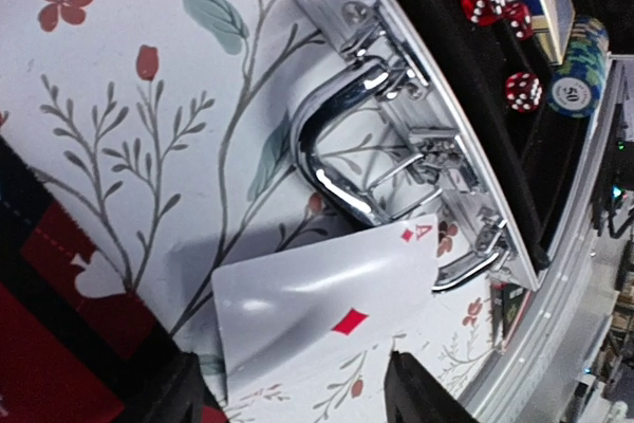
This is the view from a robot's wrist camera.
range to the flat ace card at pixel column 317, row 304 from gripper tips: 2.2 cm
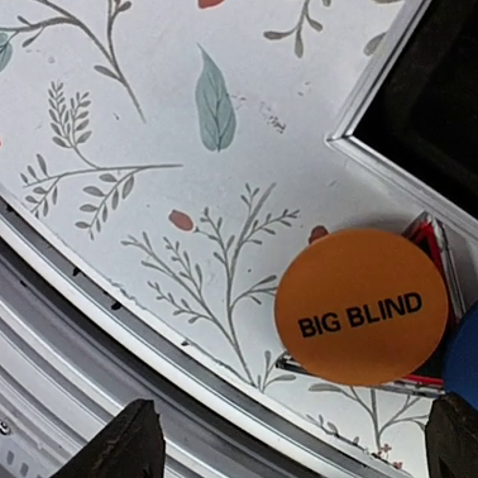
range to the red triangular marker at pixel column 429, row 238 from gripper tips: 6.1 cm
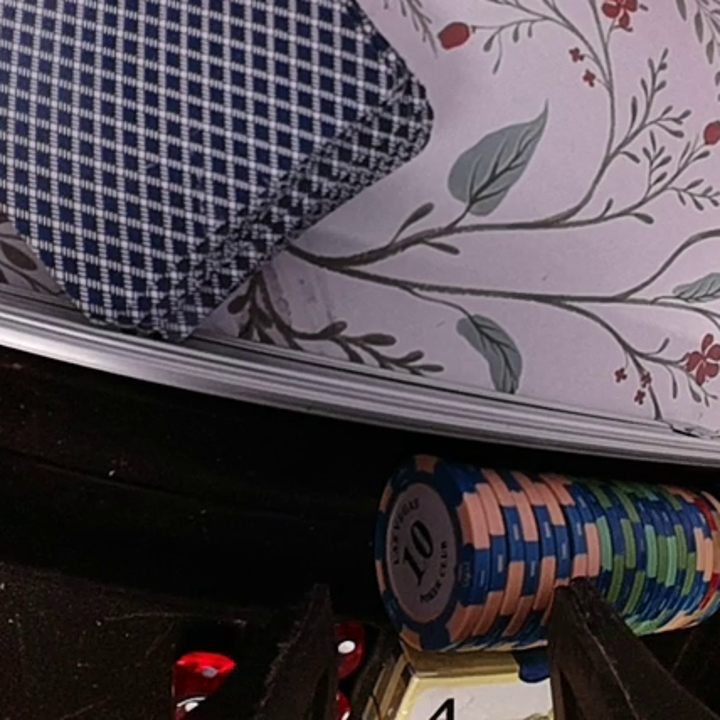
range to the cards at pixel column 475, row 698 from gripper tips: 4.0 cm
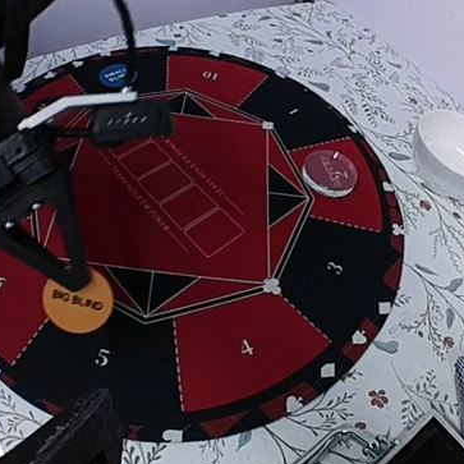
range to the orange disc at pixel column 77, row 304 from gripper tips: 21.5 cm
